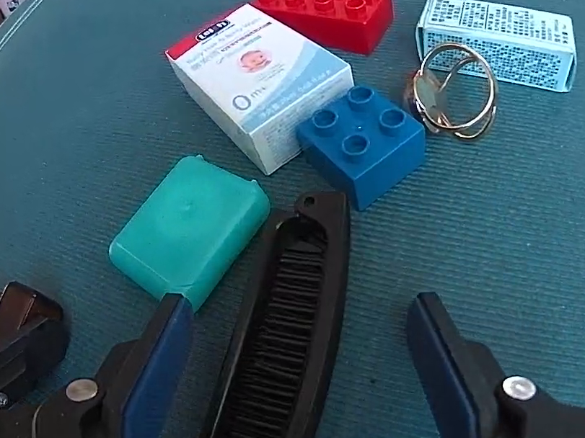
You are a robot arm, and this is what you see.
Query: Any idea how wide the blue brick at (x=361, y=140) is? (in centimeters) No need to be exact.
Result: 3 cm
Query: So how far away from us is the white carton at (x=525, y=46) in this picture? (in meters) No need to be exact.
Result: That's 0.15 m.
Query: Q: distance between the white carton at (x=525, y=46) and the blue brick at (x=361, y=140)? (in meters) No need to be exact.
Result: Just about 0.08 m.
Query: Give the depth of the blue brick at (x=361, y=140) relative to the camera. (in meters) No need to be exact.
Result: 0.14 m.
